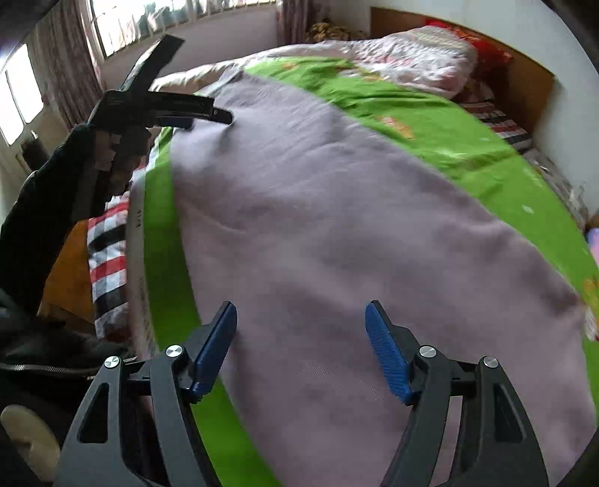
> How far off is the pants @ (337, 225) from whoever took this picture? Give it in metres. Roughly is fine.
0.18 metres
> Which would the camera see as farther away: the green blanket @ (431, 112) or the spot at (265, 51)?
the spot at (265, 51)
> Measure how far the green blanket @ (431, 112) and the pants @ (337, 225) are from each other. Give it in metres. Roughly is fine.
0.31 metres
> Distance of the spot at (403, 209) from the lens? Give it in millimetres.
188 millimetres
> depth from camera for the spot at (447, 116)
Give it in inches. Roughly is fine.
12 inches
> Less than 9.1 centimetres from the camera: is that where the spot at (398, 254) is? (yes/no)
no
